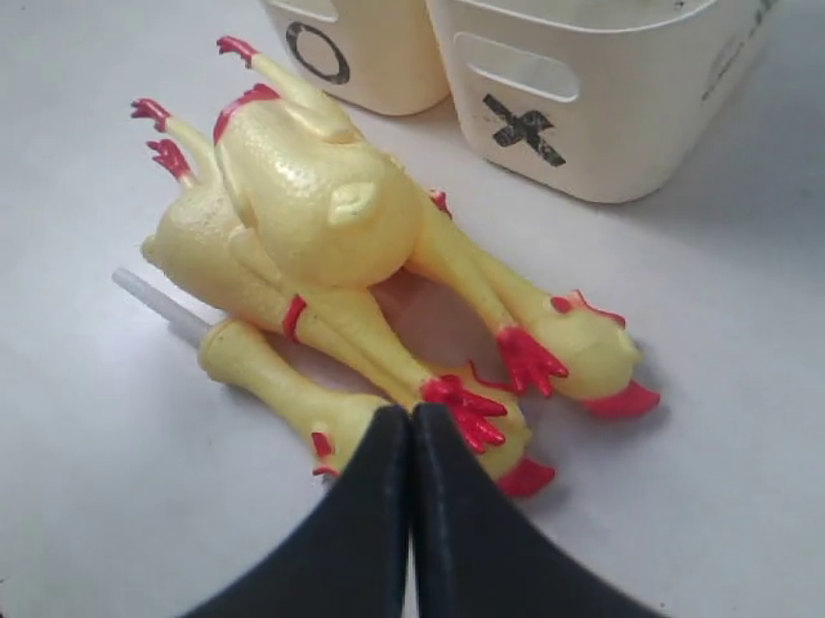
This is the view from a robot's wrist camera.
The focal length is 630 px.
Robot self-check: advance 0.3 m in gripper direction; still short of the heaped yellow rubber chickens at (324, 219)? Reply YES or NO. NO.
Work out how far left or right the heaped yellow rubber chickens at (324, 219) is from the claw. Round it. Left: 0.04 m.
